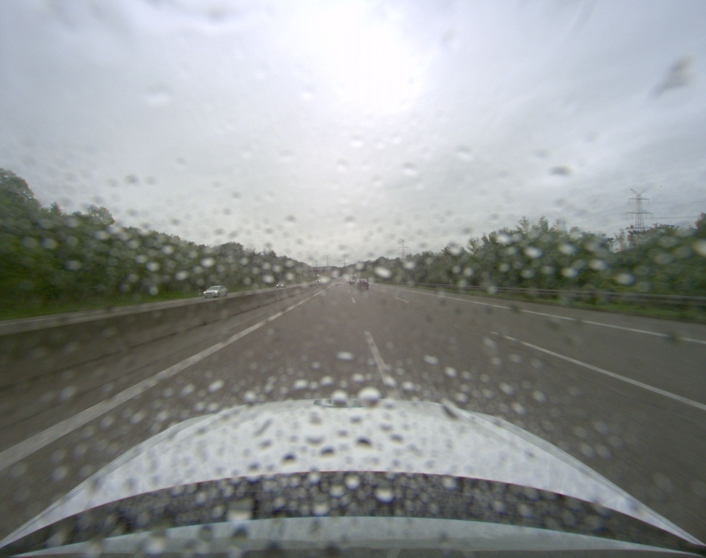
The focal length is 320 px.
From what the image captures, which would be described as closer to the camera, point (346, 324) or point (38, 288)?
point (346, 324)

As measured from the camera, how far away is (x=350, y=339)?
26.7ft

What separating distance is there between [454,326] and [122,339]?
9.09 meters

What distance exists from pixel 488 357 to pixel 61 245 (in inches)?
1740

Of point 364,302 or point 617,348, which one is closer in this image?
point 617,348

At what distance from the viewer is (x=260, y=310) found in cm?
1594

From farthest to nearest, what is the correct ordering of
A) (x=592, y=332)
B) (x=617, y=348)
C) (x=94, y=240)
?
(x=94, y=240) → (x=592, y=332) → (x=617, y=348)

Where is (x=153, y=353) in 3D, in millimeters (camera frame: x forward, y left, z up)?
(6649, 4338, -1594)

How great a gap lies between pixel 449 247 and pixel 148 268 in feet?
186

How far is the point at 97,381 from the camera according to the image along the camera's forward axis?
190 inches

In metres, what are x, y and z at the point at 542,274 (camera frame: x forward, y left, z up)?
(25.66, -14.60, 0.38)

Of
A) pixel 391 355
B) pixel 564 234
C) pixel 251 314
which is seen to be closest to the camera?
pixel 391 355

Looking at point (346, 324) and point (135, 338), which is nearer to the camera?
point (135, 338)

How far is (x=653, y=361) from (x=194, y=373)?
26.2 ft

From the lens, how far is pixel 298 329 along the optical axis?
986 cm

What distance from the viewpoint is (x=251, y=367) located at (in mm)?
5562

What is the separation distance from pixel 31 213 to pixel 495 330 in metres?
56.6

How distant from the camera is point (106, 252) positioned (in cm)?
3377

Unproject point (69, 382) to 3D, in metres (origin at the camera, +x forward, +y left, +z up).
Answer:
(4.75, 4.46, -1.60)

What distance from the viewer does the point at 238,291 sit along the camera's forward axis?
218 ft

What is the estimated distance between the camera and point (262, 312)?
15.9 m

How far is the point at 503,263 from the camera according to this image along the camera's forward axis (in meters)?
30.9

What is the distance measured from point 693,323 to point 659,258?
31.3 feet
